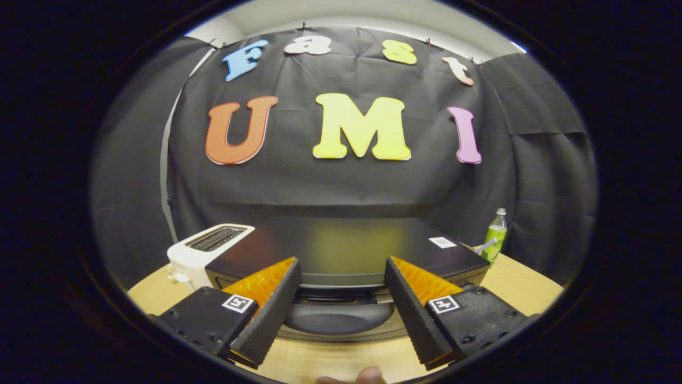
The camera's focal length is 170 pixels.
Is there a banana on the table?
No, there is no banana on the table.
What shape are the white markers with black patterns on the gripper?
The markers on the gripper are square.
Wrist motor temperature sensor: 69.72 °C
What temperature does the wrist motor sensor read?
69.72 °C
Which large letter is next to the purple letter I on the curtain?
The yellow letter M is next to the purple letter I.
Say the depth of the white sticker seen at column 442, row 242. In inches, please. Leave out the unit.
8.2
